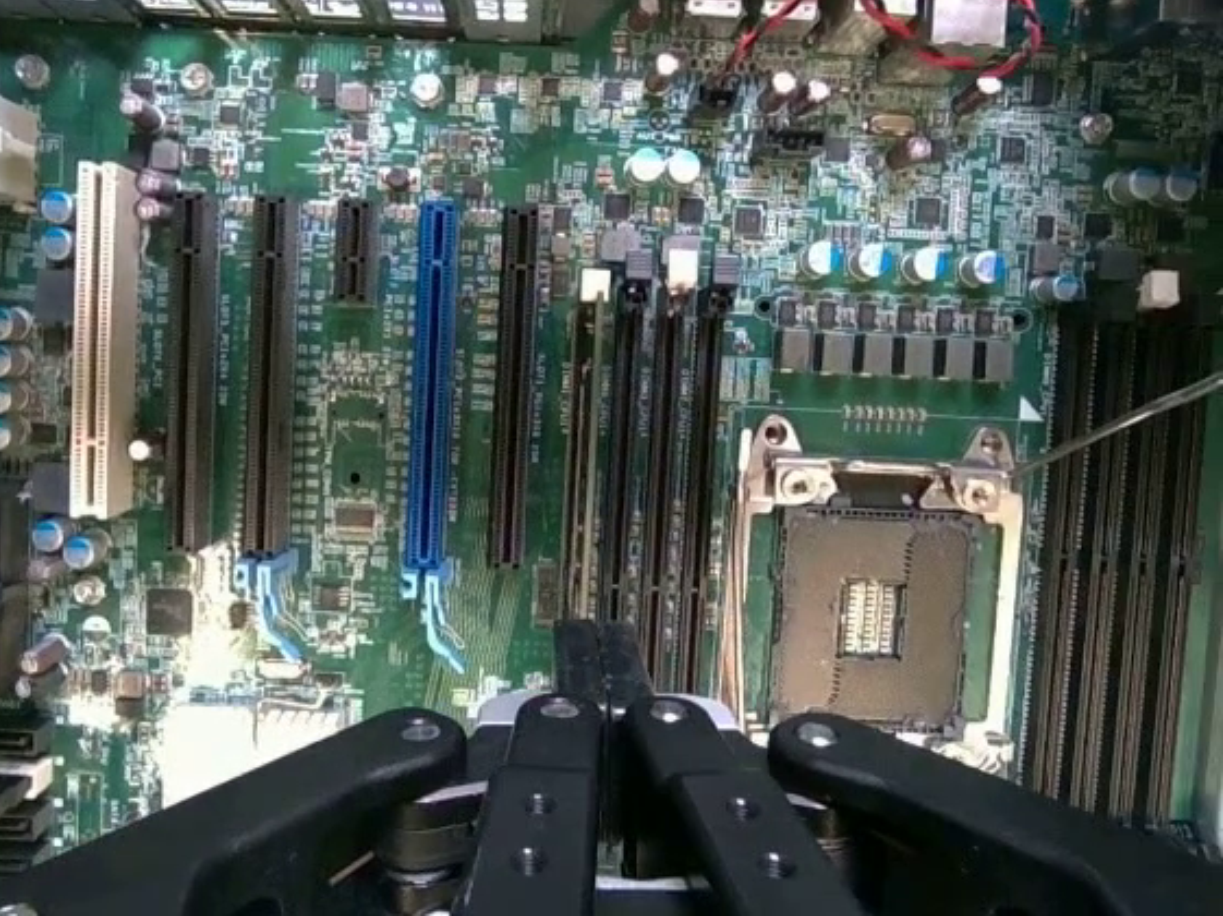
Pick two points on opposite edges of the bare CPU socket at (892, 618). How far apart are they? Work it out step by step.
True size ≈ 4.8 cm
Endpoints: (779, 611), (964, 623)
Apparent size = √((964 − 779)² + (623 − 611)²) = 185 px
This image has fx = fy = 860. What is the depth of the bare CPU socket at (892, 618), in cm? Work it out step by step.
Depth = focal length × true size / apparent size = 860 × 4.8 / 185 = 22.3 cm
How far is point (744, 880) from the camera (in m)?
0.073
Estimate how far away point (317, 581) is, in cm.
22.0
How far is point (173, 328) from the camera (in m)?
0.209
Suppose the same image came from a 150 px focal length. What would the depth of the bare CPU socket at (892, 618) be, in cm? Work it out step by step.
Depth = focal length × true size / apparent size = 150 × 4.8 / 185 = 3.9 cm
